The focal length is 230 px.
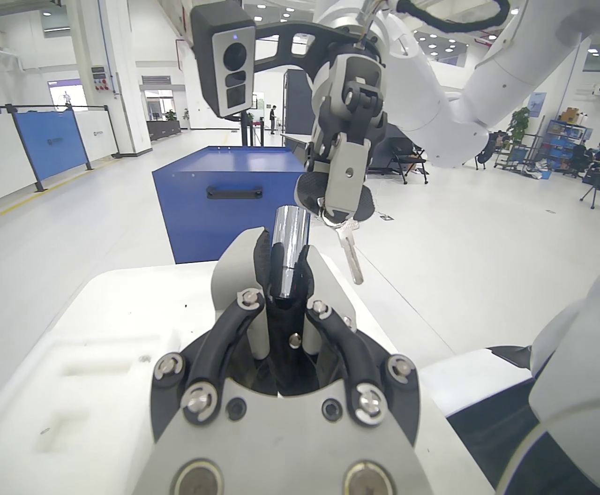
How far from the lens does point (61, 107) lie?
3478mm

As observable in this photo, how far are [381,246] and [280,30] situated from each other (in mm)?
2055

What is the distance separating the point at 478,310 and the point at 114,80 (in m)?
6.757

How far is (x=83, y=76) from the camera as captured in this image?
13.064 feet

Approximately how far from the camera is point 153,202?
2768mm

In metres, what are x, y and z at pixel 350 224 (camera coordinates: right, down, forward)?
(0.044, -0.019, 0.156)

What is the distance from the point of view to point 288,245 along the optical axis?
0.383 feet

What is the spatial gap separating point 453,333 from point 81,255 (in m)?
2.686

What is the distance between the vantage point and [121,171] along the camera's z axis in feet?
13.457

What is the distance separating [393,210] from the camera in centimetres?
281.4

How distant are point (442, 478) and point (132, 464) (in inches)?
12.92

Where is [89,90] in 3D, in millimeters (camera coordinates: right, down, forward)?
(-4028, -3283, 4190)

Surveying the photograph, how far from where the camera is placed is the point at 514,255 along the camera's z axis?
1957 mm

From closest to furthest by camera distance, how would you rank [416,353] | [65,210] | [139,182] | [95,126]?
[416,353] < [65,210] < [139,182] < [95,126]

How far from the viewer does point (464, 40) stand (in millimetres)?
4827

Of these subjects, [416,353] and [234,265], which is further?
[416,353]

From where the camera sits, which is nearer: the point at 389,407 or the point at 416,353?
the point at 389,407
